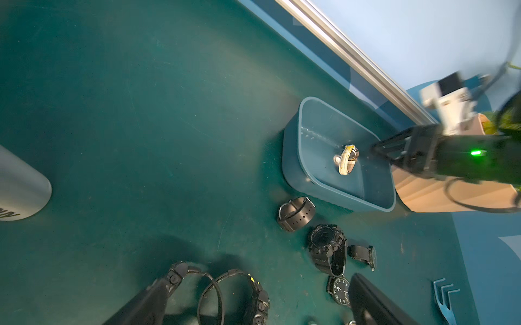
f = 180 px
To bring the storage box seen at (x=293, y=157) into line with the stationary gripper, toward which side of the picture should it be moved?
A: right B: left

B

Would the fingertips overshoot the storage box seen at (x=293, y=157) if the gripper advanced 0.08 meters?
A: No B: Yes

A

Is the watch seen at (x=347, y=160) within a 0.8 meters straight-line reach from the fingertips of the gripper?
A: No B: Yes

B

